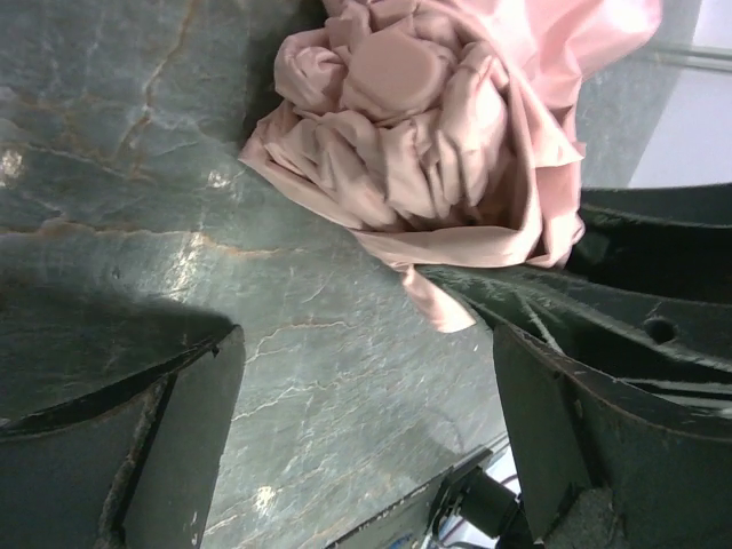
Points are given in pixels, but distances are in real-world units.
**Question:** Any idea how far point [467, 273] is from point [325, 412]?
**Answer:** 10.9 cm

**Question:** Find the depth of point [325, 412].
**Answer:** 22.3 cm

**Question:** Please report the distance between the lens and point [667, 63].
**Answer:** 60.9 cm

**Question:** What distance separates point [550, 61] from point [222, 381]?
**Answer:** 14.1 cm

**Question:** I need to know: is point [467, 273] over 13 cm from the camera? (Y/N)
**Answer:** Y

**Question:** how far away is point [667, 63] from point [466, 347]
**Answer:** 53.5 cm

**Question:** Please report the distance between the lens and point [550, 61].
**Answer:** 14.1 cm

